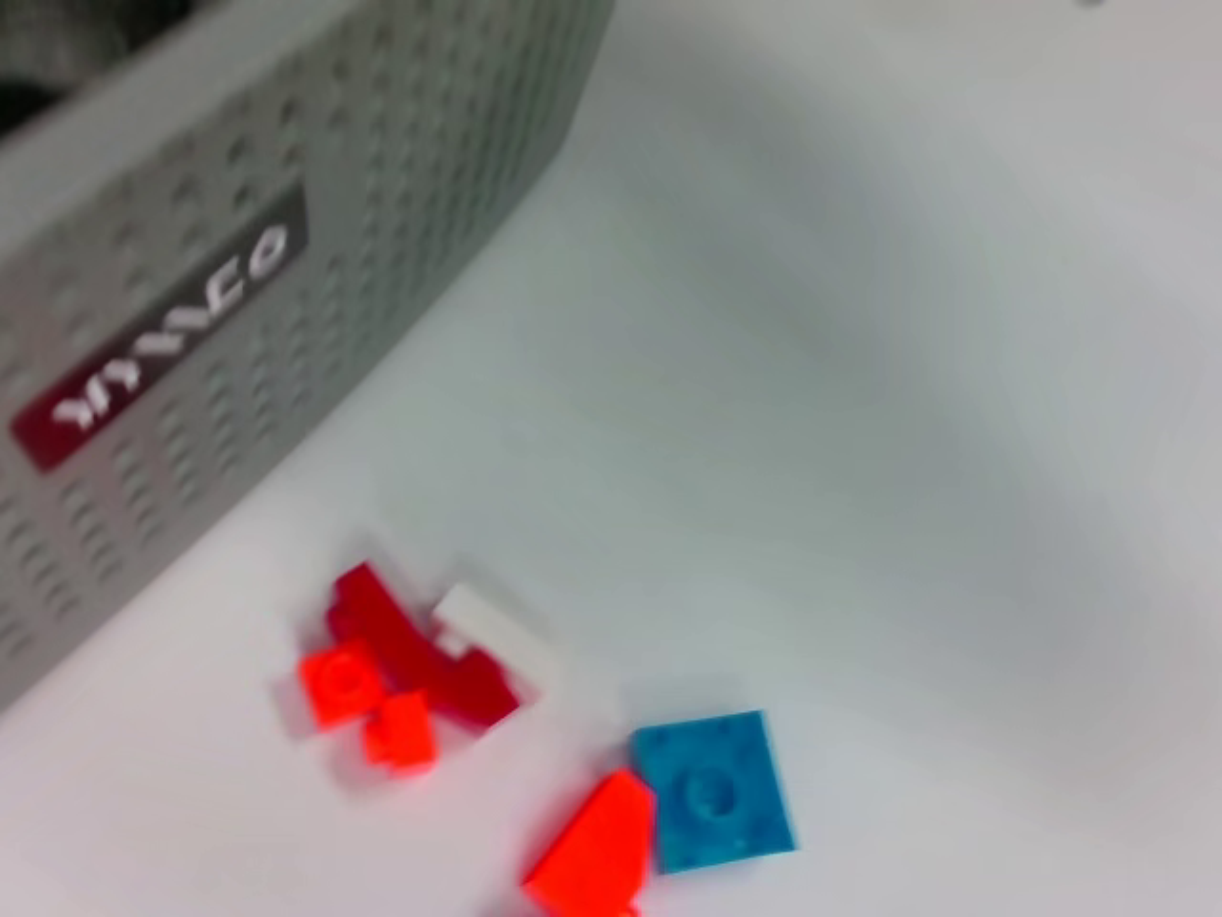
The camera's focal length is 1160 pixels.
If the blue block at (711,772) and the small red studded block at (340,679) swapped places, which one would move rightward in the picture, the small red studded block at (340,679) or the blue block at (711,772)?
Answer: the small red studded block
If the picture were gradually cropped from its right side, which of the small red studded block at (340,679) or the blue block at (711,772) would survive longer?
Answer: the small red studded block
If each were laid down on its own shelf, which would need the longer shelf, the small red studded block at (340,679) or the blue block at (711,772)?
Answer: the blue block
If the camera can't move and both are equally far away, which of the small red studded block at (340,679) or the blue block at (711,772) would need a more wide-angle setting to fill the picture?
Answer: the blue block
